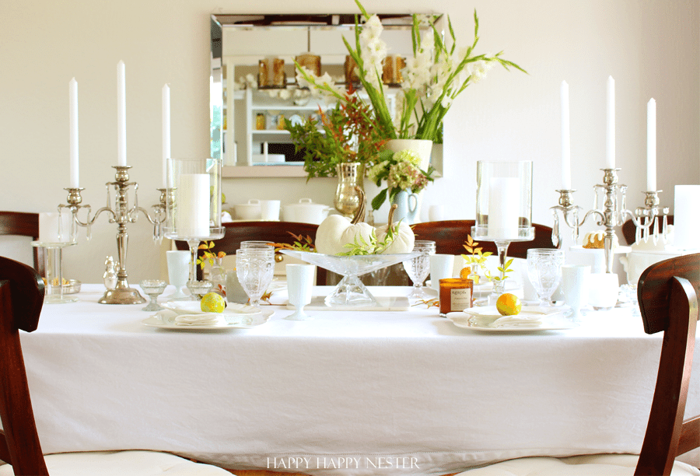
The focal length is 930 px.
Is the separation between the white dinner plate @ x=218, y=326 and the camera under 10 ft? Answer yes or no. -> yes
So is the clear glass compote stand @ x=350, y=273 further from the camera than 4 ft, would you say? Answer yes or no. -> yes
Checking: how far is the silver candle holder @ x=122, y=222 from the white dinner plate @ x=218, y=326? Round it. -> 2 ft
